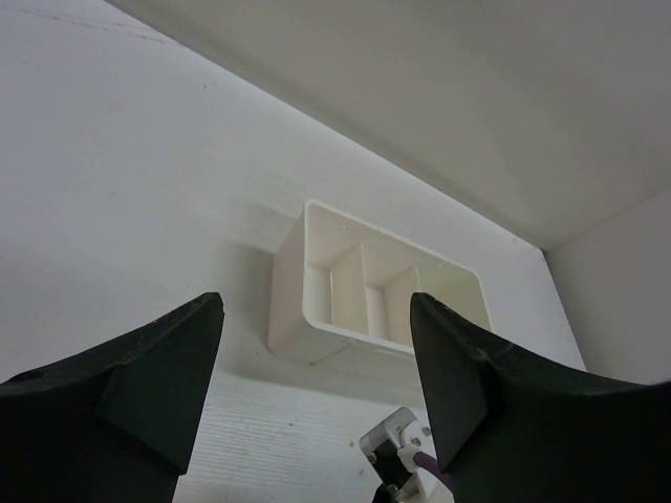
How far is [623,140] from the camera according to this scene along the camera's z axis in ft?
2.365

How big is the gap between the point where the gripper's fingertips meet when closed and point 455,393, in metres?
0.063

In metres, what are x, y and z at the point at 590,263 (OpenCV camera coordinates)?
(0.550, 0.013, 0.884)

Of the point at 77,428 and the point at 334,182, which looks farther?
the point at 334,182

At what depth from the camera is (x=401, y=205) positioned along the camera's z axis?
684 millimetres

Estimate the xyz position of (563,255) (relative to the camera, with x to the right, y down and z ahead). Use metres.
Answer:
(0.524, -0.005, 0.946)

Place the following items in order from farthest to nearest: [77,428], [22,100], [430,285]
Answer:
1. [430,285]
2. [22,100]
3. [77,428]

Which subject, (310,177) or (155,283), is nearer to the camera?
(155,283)

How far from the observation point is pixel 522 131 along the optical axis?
0.713 m

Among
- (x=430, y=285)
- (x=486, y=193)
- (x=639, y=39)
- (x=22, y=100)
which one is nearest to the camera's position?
(x=22, y=100)

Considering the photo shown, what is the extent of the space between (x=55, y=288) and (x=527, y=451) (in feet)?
1.187

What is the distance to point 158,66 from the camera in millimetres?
521

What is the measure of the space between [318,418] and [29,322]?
25.4 cm

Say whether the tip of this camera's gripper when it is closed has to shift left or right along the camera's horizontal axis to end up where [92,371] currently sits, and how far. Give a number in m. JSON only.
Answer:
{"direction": "left", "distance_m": 0.041}

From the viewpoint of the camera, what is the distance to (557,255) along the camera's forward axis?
3.144 feet

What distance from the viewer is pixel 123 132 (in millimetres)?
436

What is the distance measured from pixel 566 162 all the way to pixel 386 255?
499 mm

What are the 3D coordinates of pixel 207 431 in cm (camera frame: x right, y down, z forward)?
(-10.7, 14.2, 33.3)

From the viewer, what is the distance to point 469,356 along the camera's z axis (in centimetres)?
8.9

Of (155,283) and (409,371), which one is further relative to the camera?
(409,371)

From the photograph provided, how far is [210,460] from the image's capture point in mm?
323

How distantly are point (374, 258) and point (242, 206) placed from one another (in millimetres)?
166

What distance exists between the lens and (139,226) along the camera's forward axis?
0.391 metres

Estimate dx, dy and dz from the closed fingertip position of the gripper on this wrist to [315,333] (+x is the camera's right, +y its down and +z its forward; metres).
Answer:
(-0.013, 0.048, 0.197)

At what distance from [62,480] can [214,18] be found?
25.10 inches

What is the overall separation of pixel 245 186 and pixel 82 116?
0.181 meters

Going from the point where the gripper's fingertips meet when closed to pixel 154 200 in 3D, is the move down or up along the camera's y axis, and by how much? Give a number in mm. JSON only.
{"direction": "up", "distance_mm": 74}
